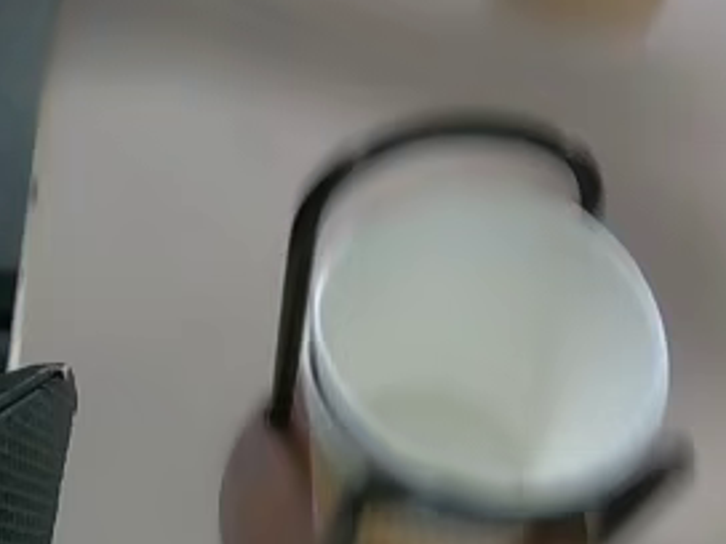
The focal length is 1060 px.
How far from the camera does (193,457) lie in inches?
12.07

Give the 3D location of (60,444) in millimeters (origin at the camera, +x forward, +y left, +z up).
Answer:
(99, 29, -16)

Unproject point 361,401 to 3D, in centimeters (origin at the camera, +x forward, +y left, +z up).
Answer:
(20.5, 0.0, -2.5)

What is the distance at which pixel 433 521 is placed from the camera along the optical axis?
0.650 feet

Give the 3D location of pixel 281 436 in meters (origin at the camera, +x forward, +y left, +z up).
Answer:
(0.310, 0.024, -0.049)

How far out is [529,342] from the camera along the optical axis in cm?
22.5

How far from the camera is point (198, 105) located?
1.244ft

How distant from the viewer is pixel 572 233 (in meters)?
0.226

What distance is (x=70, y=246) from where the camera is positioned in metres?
0.342

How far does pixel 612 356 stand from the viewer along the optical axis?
217mm

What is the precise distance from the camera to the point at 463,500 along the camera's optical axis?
7.52 inches

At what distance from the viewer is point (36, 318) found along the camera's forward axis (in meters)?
0.326
